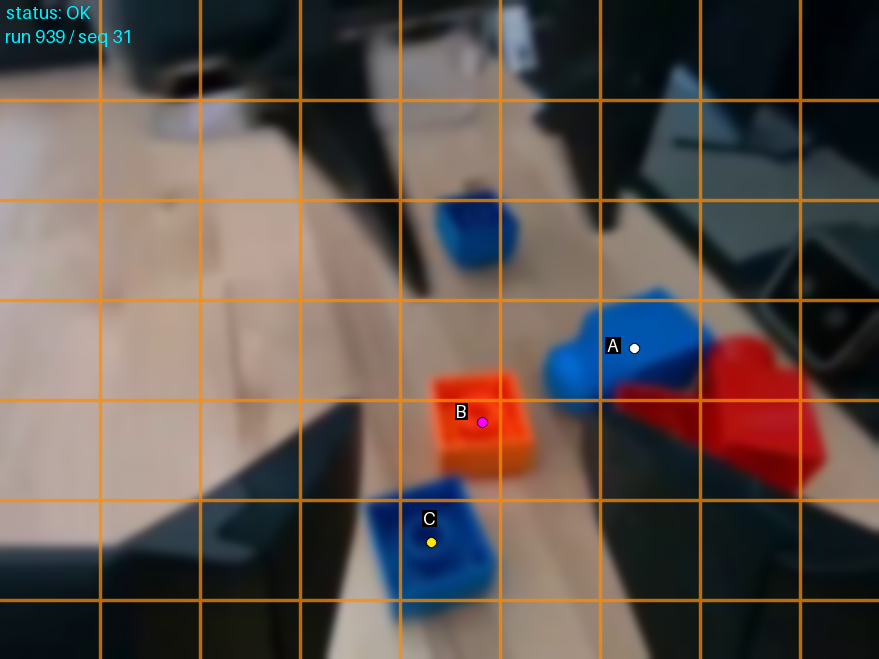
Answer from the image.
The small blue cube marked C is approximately 3.3 cm in width.
